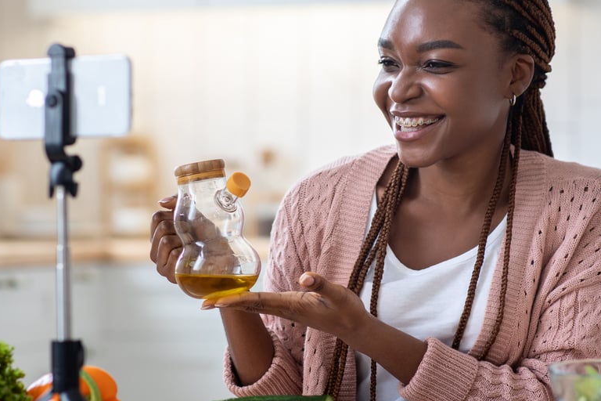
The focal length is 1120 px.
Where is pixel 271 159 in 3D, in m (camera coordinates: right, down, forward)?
(-0.11, -0.15, 4.21)

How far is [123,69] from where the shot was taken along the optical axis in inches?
44.2

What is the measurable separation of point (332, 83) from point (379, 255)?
244cm

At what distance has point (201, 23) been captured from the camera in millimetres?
4274

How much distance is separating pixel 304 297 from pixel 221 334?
226 cm

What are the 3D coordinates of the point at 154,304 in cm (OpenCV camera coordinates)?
(-47, 33, 363)

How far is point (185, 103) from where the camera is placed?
4302 millimetres

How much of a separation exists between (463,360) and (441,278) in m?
0.27

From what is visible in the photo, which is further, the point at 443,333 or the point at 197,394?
the point at 197,394

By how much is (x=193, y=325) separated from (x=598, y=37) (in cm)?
176

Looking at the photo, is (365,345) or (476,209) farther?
(476,209)

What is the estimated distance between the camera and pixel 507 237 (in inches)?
69.7

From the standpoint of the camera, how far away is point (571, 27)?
4.01 m

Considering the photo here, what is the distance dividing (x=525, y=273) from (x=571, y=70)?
2.42m

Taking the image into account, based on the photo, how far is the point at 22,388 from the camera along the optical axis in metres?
1.25

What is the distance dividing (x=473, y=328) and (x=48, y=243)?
2.14m

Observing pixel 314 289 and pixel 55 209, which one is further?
pixel 55 209

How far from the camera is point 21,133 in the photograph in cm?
118

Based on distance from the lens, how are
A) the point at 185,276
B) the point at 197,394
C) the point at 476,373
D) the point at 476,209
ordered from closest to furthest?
the point at 185,276 → the point at 476,373 → the point at 476,209 → the point at 197,394

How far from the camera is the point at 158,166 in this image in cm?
428

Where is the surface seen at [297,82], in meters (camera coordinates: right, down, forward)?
(-0.01, -0.44, 4.23)

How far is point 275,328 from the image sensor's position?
1810 millimetres

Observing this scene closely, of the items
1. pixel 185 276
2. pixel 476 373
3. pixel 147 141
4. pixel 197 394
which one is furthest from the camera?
pixel 147 141
